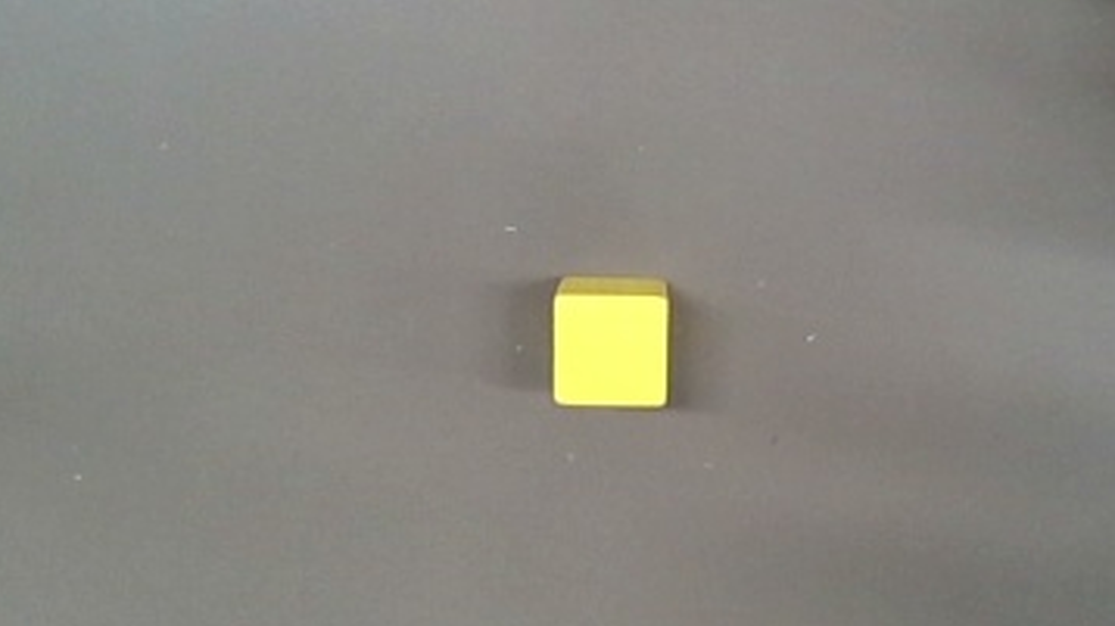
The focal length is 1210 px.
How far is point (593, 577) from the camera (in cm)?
59.6
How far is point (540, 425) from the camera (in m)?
0.58
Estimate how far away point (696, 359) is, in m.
0.58
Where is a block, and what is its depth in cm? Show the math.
Position in the image: (612, 322)
Endpoints: (612, 278), (612, 406)
Apparent size = 406 - 278 = 128 px
Physical size ≈ 5.6 cm
Depth = focal length × physical size / apparent size = 1210 × 5.6 / 128 = 52.9 cm
